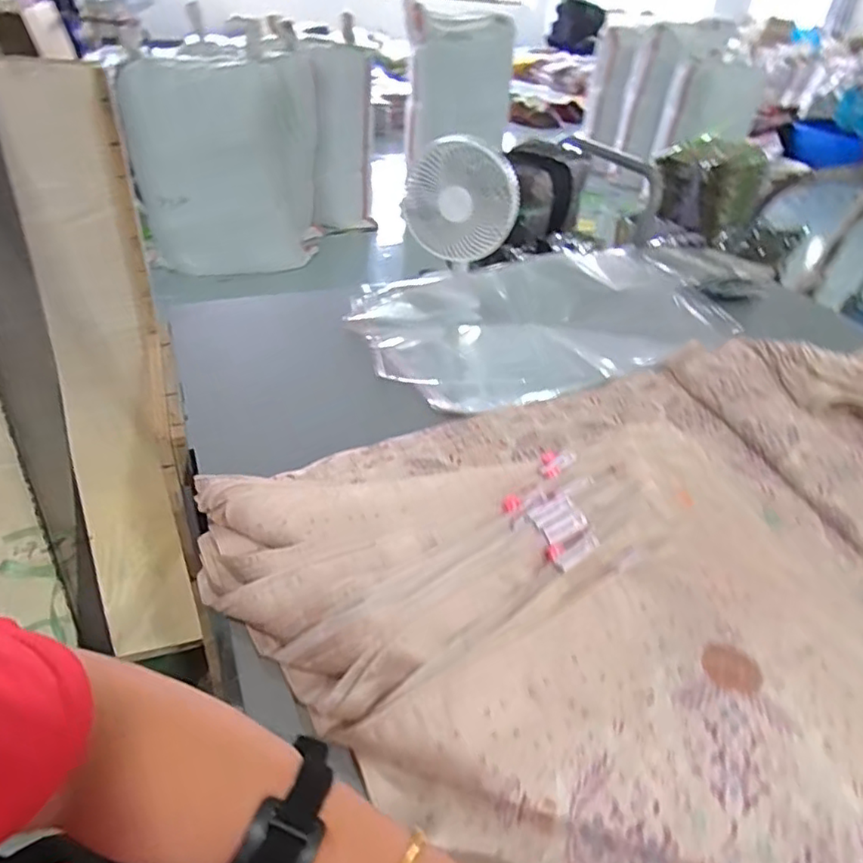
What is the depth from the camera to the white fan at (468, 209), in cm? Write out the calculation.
Edge pixels: (460, 134), (460, 268)
Physical span across the line of sight ≈ 21.6 cm
Span in pixels = 268 − 134 = 134 px
Focal length ≈ 610 px
Depth = focal length × physical span ÷ span in pixels = 610 × 21.6 ÷ 134 = 98.3 cm
